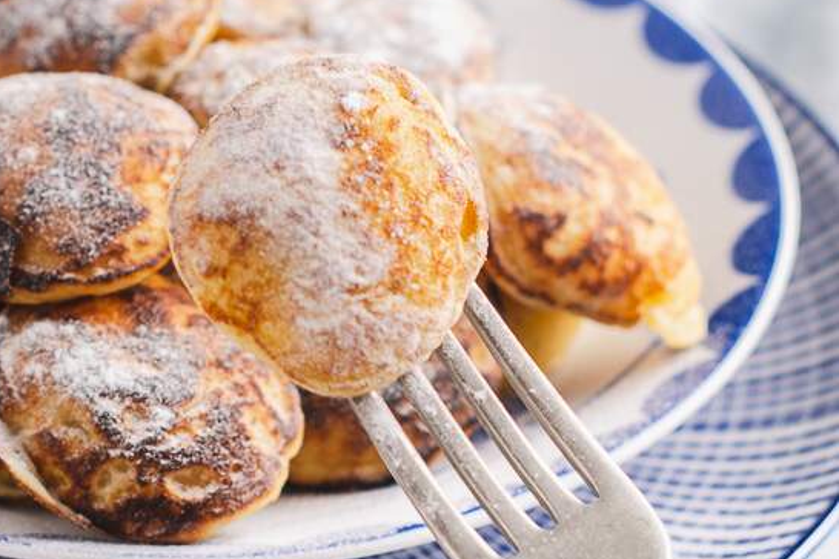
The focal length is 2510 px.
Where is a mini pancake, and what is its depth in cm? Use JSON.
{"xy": [331, 221], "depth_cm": 32.2}
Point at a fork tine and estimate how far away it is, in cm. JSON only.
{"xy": [543, 396], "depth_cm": 33.6}
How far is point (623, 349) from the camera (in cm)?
40.1
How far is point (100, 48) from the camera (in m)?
0.39
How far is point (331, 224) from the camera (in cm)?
32.2
